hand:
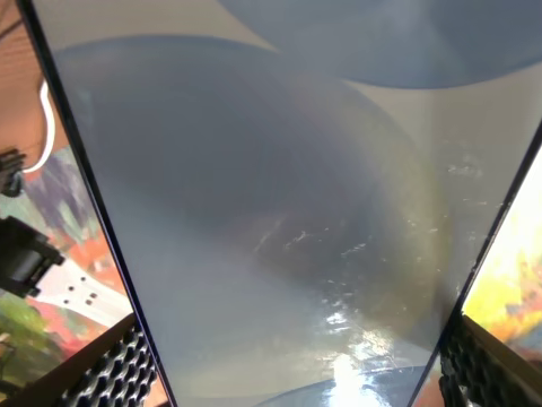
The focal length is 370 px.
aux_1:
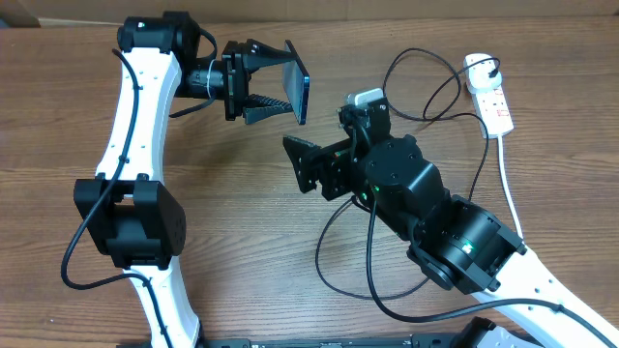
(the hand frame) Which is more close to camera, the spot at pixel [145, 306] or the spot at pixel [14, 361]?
The spot at pixel [145, 306]
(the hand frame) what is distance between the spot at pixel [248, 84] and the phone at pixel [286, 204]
0.024 m
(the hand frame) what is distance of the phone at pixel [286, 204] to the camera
0.072 m
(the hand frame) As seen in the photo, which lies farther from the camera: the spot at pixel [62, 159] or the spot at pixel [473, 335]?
The spot at pixel [62, 159]
